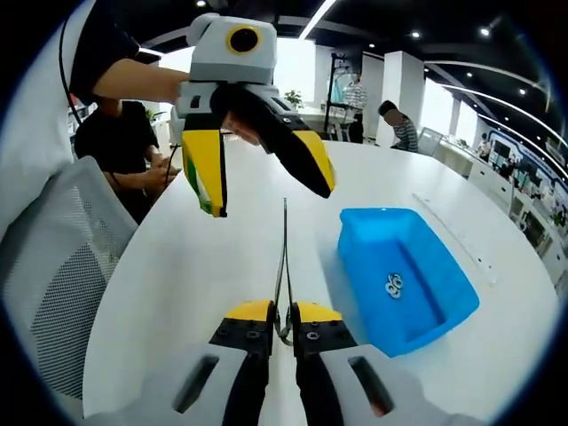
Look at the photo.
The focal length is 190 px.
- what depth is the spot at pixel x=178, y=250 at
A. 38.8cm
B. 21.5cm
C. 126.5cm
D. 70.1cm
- B
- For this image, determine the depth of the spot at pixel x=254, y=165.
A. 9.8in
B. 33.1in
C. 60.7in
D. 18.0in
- D
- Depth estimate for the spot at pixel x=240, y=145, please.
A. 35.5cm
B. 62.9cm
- B
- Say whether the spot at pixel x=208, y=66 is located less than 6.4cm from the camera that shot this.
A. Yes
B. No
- B
